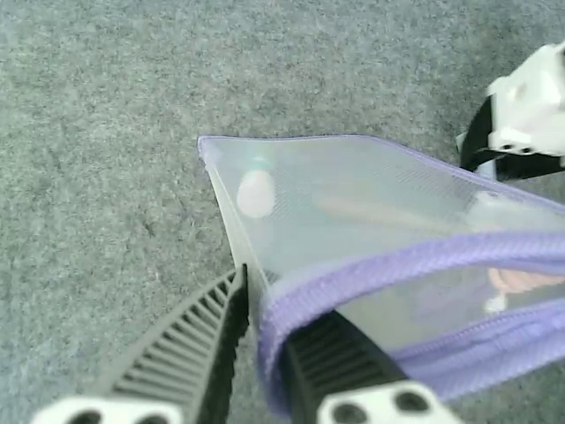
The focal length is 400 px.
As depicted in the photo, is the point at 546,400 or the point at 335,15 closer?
the point at 546,400

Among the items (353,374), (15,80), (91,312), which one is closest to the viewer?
(353,374)

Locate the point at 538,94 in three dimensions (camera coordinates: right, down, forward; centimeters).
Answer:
(12.5, -5.7, 19.5)

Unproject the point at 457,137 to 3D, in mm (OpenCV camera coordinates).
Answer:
(142, -60, 322)

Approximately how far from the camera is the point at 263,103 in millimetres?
302

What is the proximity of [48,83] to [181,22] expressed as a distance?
4.15 inches

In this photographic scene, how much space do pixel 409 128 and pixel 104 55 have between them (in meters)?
0.24

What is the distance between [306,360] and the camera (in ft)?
0.30

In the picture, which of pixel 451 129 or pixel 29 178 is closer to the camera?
pixel 29 178

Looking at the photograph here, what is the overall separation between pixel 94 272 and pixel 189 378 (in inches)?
7.80

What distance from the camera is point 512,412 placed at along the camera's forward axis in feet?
0.92

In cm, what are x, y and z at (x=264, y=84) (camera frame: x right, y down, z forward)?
(-1.3, -9.8, 30.6)

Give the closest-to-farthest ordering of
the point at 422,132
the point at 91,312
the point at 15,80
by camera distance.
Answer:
the point at 91,312
the point at 15,80
the point at 422,132

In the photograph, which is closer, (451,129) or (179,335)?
(179,335)

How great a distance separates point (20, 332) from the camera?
239 mm

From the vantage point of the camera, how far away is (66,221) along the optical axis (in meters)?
0.26

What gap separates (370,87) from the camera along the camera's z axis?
322 mm

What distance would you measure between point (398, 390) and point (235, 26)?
0.996 feet

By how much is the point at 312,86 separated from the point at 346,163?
0.08 m

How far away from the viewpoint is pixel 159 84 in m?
0.29

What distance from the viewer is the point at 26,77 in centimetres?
27.6

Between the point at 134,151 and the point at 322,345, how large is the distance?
22.6 cm

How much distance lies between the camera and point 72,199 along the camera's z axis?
263 millimetres
